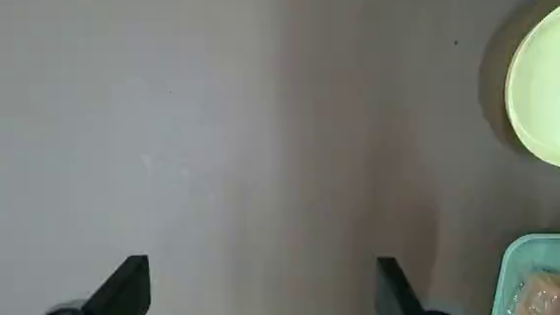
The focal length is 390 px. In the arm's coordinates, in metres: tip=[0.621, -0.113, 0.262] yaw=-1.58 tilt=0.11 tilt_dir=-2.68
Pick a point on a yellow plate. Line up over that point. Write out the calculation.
Yellow plate: at (553, 82)
Where the gripper would land: (268, 130)
Offset right in the picture ≈ 0.307 m
Offset up in the picture ≈ 0.048 m
Picture right, in the arm's axes = (cos(yaw), sin(yaw)) = (cos(-1.58), sin(-1.58)) = (-0.009, -1.000)
Picture up, in the arm's axes = (-sin(yaw), cos(yaw)) = (1.000, -0.009)
Move = offset right × picture right + offset up × picture up = 0.307 × (-0.009, -1.000) + 0.048 × (1.000, -0.009) = (0.045, -0.307) m
New position = tip + move = (0.621, -0.113) + (0.045, -0.307) = (0.666, -0.420) m
Distance to move = √(0.045² + (-0.307)²) = 0.310 m
Already lined up (within 0.02 m)? 0.310 ≥ 0.02, so no
